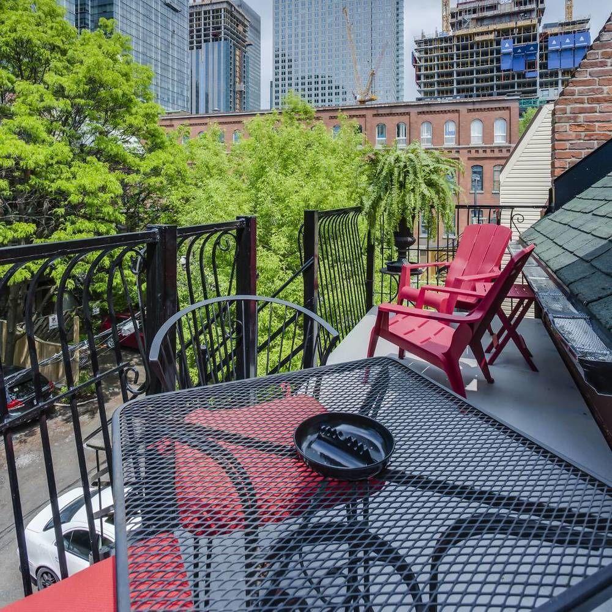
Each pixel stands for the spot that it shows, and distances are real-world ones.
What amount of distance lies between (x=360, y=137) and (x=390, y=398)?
60.8 ft

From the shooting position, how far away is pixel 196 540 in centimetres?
86

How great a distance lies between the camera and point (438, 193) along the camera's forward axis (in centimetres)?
485

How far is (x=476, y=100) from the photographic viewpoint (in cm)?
3050

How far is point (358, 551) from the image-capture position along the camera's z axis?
2.40 ft

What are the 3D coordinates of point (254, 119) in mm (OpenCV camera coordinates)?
(-1989, -7190, 17641)

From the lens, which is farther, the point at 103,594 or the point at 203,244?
the point at 203,244

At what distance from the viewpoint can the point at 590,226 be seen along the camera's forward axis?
7.94ft

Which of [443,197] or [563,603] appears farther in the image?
[443,197]

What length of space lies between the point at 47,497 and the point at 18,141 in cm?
736

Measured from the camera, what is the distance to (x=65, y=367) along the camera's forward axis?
165 centimetres

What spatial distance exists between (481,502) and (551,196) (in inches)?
198

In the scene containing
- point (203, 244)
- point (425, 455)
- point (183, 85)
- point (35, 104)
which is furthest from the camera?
point (183, 85)

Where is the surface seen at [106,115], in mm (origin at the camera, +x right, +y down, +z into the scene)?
(-5313, -5085, 12234)

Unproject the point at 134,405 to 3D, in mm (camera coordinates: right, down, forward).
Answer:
(-480, 278, 1283)

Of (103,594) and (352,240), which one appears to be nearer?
(103,594)

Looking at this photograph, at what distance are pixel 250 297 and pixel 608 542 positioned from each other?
164 cm

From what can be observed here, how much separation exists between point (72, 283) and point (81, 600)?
11.3 meters

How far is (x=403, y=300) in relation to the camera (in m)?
3.88

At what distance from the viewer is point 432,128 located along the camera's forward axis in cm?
3148

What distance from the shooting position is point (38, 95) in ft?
35.2

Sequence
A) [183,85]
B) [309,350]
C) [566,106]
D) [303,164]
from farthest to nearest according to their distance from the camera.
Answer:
[183,85], [303,164], [566,106], [309,350]

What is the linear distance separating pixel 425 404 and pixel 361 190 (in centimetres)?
419
